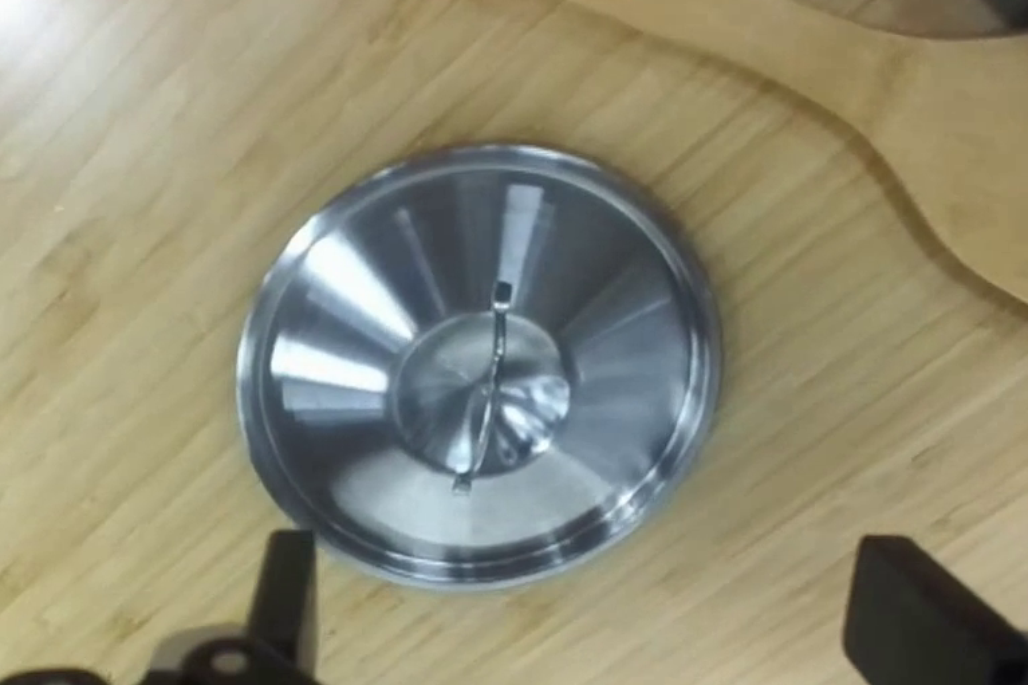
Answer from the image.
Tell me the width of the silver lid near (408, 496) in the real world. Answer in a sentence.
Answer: That'd be about 11.7 cm.
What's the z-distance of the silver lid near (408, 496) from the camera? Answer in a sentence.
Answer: I'd estimate 25.7 cm.
